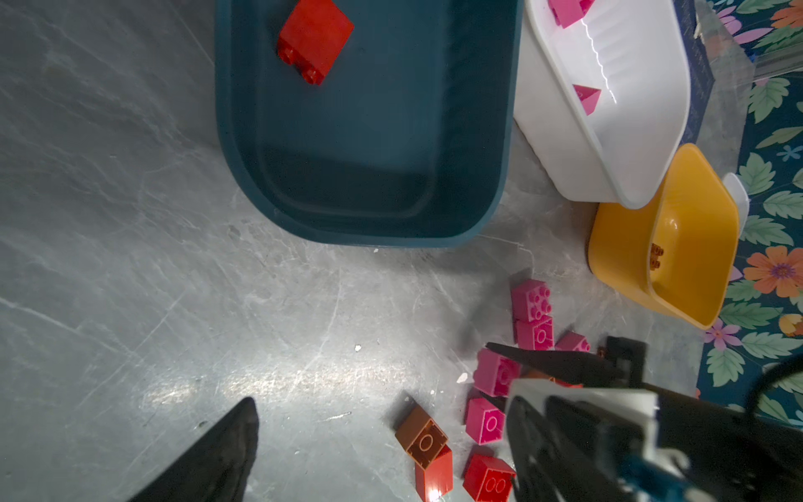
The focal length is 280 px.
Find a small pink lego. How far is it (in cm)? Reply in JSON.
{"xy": [497, 370], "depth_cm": 22.7}
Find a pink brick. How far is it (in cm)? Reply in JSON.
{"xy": [531, 293], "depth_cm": 27.9}
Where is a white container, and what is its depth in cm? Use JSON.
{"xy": [620, 67], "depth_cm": 30.8}
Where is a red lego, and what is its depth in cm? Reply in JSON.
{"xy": [316, 32], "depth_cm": 16.9}
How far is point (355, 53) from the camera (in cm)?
19.5
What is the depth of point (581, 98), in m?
0.266
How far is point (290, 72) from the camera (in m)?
0.178
